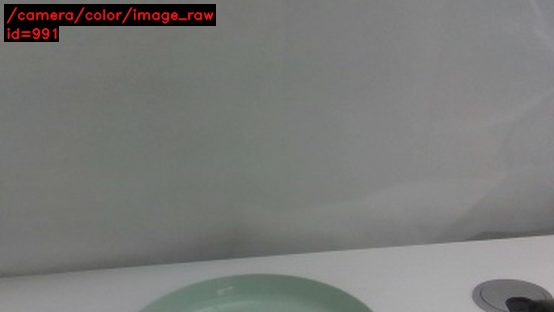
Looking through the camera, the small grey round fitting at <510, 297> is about 0.525 meters away.
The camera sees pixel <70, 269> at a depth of 0.605 meters.
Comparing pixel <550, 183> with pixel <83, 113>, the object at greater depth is pixel <550, 183>.
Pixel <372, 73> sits 0.597 meters from the camera.
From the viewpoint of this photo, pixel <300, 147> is 0.607 meters away.
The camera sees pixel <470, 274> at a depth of 0.567 meters.
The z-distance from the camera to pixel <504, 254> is 0.602 meters.
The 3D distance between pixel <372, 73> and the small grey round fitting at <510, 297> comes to 0.214 meters.
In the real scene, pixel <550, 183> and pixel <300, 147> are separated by 0.248 meters, point to point.
